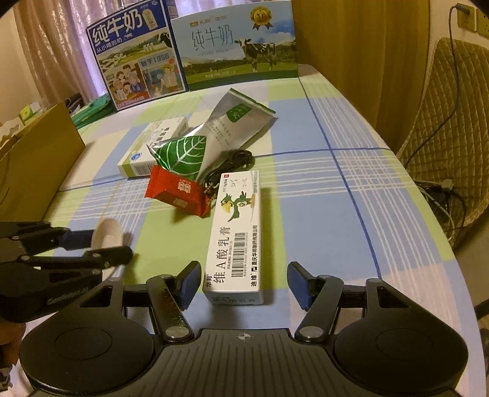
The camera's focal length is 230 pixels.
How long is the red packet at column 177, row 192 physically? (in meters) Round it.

0.07 m

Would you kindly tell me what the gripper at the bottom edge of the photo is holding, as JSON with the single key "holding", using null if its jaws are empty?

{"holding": null}

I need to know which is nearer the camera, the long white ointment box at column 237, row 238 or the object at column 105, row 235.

The long white ointment box

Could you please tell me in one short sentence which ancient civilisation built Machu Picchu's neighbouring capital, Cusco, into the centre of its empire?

The Inca made Cusco the centre of their empire.

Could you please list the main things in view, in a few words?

Boxes, a red packet, a leaf-patterned packet, black grippers, a checked tablecloth, a chair

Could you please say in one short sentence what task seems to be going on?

A gripper seems to be reaching to pick up an item from a table.

